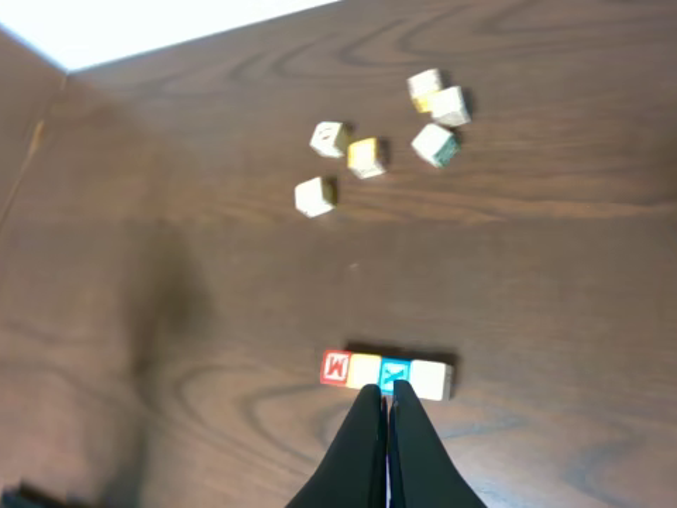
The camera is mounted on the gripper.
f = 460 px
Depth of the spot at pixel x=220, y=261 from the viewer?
approx. 608 mm
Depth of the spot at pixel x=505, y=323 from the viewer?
approx. 402 mm
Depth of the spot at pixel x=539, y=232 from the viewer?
approx. 413 mm
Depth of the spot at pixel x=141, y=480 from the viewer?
approx. 556 mm
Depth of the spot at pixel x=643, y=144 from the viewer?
approx. 389 mm
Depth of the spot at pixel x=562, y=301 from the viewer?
approx. 383 mm
